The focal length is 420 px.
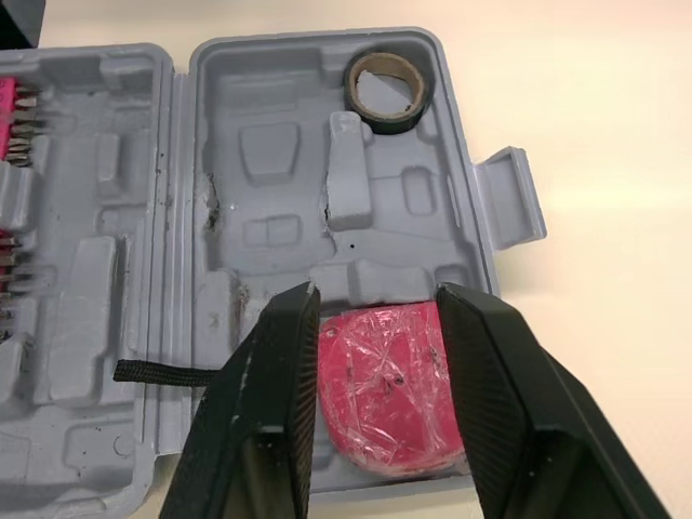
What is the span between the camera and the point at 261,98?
0.21m

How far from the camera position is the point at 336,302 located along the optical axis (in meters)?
0.17

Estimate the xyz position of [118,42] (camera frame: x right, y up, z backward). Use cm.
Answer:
(-12.3, 12.0, -22.3)

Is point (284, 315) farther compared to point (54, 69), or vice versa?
point (54, 69)

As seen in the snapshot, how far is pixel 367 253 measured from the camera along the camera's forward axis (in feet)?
0.59

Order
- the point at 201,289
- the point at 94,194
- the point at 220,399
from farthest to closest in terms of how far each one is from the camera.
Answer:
the point at 94,194 → the point at 201,289 → the point at 220,399

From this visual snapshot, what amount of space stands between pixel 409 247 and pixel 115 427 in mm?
134

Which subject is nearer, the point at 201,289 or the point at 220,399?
the point at 220,399

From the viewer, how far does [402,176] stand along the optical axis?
0.19m

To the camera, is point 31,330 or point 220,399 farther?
point 31,330

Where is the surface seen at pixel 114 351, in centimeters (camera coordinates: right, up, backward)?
(-8.8, -3.2, -15.9)

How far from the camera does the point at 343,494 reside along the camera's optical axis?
142 millimetres

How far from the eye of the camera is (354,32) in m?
0.20

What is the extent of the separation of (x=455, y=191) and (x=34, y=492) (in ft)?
0.64

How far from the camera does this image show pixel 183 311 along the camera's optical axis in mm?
160

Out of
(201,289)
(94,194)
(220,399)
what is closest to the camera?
(220,399)

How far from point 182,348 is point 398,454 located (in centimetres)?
8.6

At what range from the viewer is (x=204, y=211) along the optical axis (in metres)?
0.17

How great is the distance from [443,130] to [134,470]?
0.587 ft

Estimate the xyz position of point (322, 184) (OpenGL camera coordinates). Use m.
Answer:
(-0.011, 0.037, -0.193)

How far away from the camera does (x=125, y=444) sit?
154 millimetres

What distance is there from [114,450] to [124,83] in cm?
16.3

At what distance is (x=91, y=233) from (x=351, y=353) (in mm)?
125
